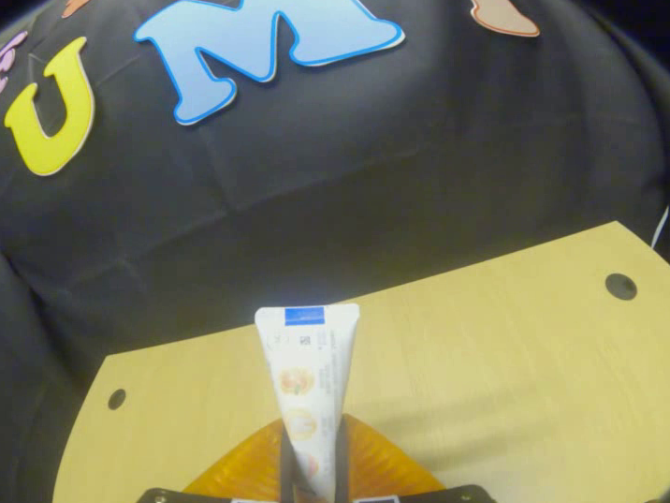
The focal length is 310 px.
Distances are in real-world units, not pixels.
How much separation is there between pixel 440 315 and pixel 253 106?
0.390 meters

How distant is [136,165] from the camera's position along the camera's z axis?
40.4 cm

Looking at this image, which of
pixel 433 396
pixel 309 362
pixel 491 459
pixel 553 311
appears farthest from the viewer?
pixel 553 311

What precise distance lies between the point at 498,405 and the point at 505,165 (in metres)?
0.353

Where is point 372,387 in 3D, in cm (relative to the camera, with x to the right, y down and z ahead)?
(4.3, 15.8, 29.2)

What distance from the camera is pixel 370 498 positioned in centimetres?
6.0

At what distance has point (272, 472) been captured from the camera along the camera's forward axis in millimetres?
78

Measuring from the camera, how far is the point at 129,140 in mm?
382

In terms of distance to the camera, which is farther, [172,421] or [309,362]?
[172,421]

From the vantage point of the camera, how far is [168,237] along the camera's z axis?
46.7 centimetres

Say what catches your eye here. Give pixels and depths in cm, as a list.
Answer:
- toothpaste tube (309, 377): 11.2 cm

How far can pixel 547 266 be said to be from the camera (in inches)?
14.61

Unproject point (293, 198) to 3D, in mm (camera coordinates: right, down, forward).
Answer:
(-56, -86, 424)

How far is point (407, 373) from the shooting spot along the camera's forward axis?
0.973 ft

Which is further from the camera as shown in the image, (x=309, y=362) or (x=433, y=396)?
(x=433, y=396)

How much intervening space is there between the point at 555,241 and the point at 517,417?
0.339 metres

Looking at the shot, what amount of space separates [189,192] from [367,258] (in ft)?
0.957

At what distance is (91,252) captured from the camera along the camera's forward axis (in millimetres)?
490
